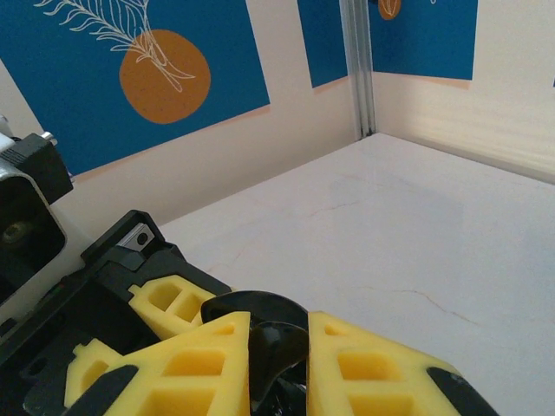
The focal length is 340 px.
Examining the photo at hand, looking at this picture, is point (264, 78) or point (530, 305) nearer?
point (530, 305)

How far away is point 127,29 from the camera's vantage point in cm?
56.3

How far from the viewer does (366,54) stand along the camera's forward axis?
29.87 inches

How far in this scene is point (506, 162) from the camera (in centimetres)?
57.0

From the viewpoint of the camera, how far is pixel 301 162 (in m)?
0.825

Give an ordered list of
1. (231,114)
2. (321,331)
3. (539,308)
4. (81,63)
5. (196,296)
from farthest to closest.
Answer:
1. (231,114)
2. (81,63)
3. (539,308)
4. (196,296)
5. (321,331)

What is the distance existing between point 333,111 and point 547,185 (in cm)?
45.4

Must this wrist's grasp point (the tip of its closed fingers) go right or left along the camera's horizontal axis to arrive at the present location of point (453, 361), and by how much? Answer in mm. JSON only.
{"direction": "right", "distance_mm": 161}

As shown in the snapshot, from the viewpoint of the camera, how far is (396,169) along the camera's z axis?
0.632 m

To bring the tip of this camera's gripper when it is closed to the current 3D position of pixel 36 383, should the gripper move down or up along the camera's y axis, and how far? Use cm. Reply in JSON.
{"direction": "down", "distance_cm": 2.3}

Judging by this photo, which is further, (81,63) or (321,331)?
(81,63)

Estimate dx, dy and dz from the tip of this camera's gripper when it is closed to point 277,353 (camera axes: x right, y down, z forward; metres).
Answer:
(-0.001, 0.001, -0.012)

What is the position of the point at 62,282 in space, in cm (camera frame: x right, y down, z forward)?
(-8.9, 3.1, 14.1)

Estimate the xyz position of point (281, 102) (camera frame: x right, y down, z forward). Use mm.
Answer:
(12, -229, 741)

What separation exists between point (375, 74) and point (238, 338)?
804 millimetres

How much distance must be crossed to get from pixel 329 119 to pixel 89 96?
506 mm

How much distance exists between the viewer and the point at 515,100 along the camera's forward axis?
0.522m

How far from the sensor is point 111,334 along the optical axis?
0.463 feet

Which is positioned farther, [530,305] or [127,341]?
[530,305]

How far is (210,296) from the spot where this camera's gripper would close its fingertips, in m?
0.044

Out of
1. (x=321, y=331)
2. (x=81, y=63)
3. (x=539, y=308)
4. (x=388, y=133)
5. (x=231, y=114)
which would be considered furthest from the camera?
(x=388, y=133)

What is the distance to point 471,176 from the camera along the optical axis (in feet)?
1.828

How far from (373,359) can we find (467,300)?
1.153ft

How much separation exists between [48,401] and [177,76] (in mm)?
613

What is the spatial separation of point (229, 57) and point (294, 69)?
14.7 centimetres

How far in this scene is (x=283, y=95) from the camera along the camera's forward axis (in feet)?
2.416

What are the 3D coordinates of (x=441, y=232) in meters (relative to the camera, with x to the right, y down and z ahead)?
(0.225, 0.034, 0.459)
